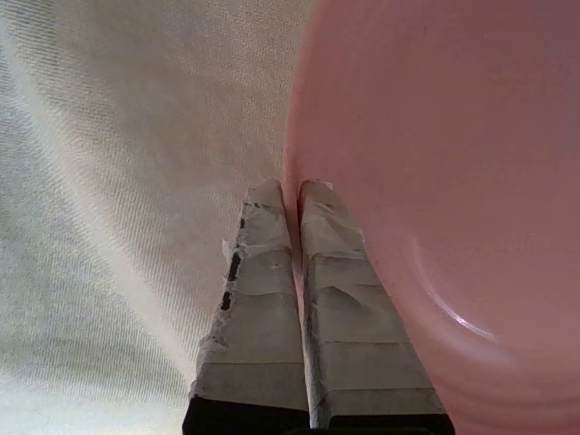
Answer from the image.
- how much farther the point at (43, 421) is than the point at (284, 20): 0.032 m
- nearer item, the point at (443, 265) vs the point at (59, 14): the point at (59, 14)
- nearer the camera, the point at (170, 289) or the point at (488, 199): the point at (170, 289)
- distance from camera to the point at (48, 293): 0.153 m
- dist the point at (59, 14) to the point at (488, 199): 0.161 m
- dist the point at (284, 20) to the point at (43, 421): 0.173 m
